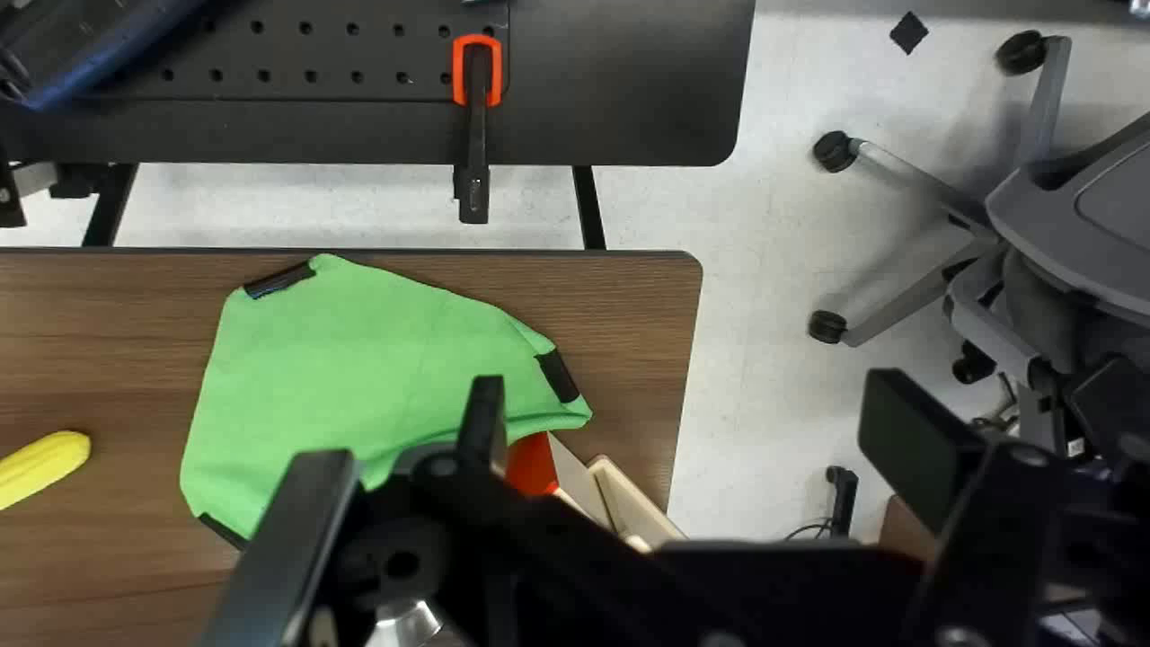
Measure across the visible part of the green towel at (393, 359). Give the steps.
Physical size ≈ 26.0 cm
Edges: (191, 426), (515, 319)
Apparent size = √((515 − 191)² + (426 − 319)²) = 341 px
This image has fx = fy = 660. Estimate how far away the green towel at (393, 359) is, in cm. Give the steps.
Depth = focal length × physical size / apparent size = 660 × 26.0 / 341 = 50.3 cm
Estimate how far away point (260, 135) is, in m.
0.408
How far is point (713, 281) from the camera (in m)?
1.307
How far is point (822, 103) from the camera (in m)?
1.192
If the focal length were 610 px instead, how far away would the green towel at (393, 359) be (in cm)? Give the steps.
Depth = focal length × physical size / apparent size = 610 × 26.0 / 341 = 46.5 cm
